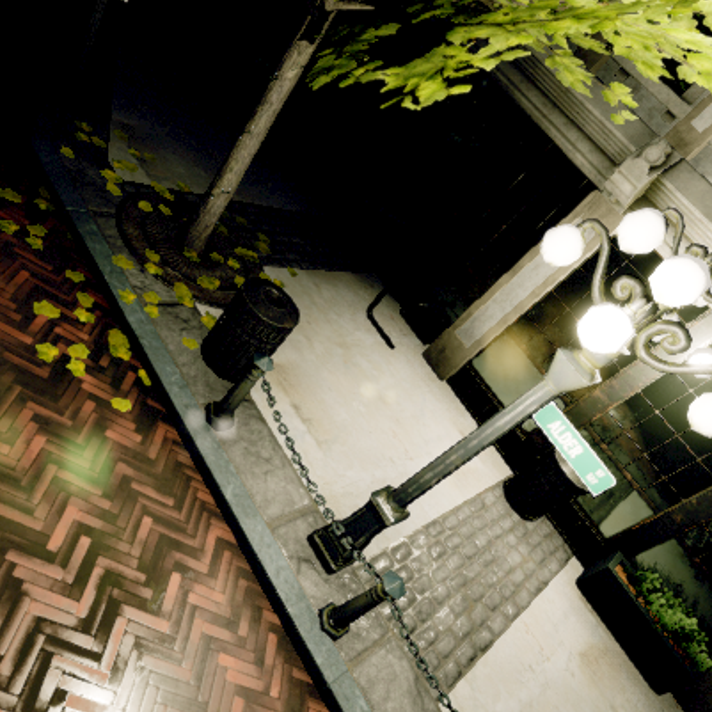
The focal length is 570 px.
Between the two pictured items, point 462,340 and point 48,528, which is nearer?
point 48,528

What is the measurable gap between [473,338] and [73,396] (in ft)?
17.6

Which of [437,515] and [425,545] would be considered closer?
[425,545]

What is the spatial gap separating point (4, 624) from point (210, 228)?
448 centimetres

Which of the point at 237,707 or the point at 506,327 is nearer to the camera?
the point at 237,707

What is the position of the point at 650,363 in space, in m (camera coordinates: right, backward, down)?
(1.62, -3.34, 0.06)

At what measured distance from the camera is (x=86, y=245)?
17.8 feet

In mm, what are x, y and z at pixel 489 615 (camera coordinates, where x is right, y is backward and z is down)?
(1313, -5609, 2616)

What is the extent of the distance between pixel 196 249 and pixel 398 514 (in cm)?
389

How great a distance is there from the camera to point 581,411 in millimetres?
7320

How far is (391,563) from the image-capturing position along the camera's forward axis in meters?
5.21

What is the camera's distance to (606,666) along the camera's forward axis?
629 centimetres

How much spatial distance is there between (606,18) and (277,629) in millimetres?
4196

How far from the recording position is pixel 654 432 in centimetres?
692

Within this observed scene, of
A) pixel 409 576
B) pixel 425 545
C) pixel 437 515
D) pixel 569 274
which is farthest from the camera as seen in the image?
pixel 569 274

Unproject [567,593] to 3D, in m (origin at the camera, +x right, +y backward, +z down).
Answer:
(2.48, -6.76, 2.85)

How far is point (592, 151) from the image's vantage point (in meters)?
7.25

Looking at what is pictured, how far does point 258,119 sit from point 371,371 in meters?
3.17

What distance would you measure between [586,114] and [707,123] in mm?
1259

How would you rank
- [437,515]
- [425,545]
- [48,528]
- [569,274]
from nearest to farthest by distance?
[48,528] < [425,545] < [437,515] < [569,274]

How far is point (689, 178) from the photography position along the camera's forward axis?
6.35 metres

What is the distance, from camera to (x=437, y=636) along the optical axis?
497cm

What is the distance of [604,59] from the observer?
7287mm
